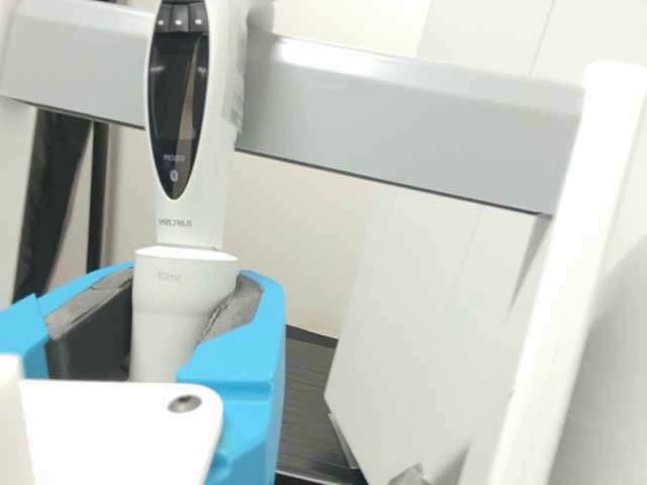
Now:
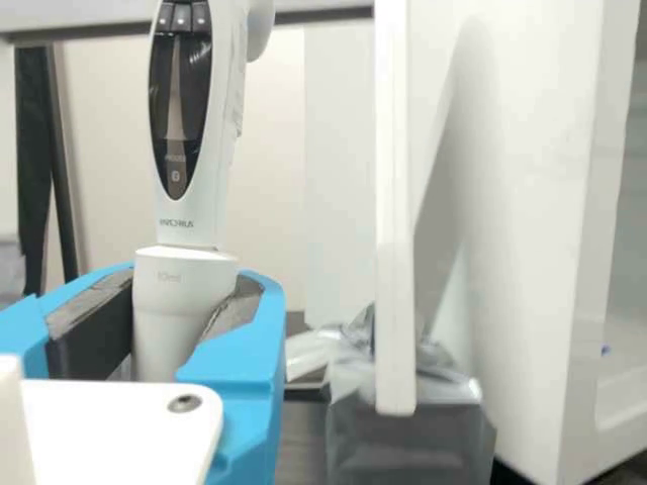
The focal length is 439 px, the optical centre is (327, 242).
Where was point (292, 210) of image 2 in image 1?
[339, 215]
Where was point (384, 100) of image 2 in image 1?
[537, 370]
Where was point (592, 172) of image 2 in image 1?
out of view
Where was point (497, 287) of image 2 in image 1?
out of view
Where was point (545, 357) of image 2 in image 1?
out of view
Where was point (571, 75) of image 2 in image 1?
out of view
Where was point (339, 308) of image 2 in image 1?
[373, 414]
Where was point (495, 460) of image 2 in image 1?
out of view
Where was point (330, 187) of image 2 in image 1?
[396, 277]
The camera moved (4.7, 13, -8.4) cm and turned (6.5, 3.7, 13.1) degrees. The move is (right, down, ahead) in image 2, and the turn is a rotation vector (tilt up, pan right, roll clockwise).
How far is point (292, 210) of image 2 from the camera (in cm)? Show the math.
Match in image 1: (339, 215)
Lens distortion: small
Corrected for the turn = (339, 215) rotated by (-6.5, -3.7, -13.1) degrees = (310, 266)
Disparity in y = 266 - 210 = 56 px
Pixels from centre = 266 - 242 = 24 px
Depth = (focal length * move down - pixels from centre * move ahead) / disparity = (439 * 13 - 24 * (-8.4)) / 56 = (5707 - (-201.6)) / 56 = 5908.6 / 56 = 105.5 cm
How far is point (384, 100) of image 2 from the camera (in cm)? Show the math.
Match in image 1: (537, 370)
Lens distortion: small
Corrected for the turn = (537, 370) rotated by (-6.5, -3.7, -13.1) degrees = (539, 372)
Disparity in y = 372 - 100 = 272 px
Pixels from centre = 372 - 242 = 130 px
Depth = (focal length * move down - pixels from centre * move ahead) / disparity = (439 * 13 - 130 * (-8.4)) / 272 = (5707 - (-1092)) / 272 = 6799 / 272 = 25.0 cm
